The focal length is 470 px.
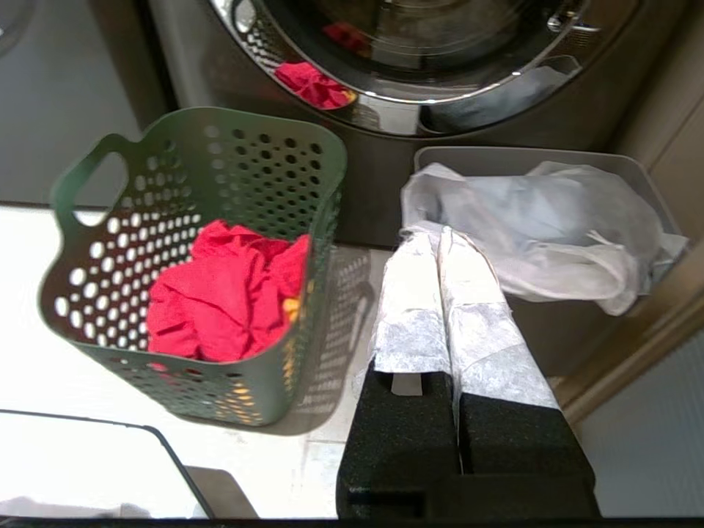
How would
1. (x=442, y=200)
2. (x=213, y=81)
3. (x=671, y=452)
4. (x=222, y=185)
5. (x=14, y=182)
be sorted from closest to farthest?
(x=671, y=452)
(x=442, y=200)
(x=213, y=81)
(x=222, y=185)
(x=14, y=182)

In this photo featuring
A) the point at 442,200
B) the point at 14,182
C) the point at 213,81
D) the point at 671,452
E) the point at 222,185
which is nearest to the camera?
the point at 671,452

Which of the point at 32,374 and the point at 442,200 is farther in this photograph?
the point at 32,374

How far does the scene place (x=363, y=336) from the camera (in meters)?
0.84

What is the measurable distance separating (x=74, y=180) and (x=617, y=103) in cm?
70.4

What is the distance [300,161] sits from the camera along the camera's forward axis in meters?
0.74

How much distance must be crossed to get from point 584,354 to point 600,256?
27.7 centimetres

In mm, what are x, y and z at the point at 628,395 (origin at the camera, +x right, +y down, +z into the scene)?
(309, 147, 500)

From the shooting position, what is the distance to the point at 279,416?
71.1 cm

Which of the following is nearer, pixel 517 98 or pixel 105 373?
pixel 517 98

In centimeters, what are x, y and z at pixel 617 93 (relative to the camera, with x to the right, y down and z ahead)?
(37.4, -24.1, 63.0)

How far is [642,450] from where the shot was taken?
473 mm

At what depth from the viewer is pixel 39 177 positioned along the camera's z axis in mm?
891

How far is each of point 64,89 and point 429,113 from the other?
547 mm

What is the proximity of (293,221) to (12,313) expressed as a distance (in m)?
0.49

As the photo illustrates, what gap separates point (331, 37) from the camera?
618 mm

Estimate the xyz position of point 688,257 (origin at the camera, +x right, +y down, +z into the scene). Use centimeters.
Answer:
(31.8, -0.7, 41.6)

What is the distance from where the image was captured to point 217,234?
2.392ft

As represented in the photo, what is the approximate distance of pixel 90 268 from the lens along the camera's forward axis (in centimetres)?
58.6

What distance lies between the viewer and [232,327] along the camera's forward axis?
0.62 m

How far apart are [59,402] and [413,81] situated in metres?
0.70

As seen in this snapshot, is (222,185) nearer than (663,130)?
No

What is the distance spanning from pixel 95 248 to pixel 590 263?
0.58 meters
